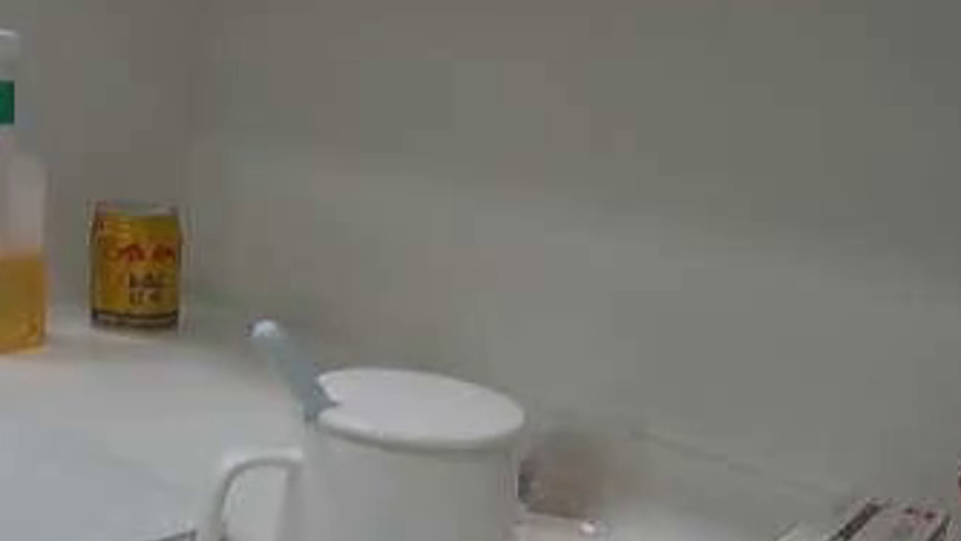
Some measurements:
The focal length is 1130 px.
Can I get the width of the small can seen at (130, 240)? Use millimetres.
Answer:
About 60 millimetres
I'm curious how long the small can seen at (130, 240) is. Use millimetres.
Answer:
About 85 millimetres
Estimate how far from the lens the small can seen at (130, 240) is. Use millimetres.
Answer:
About 799 millimetres
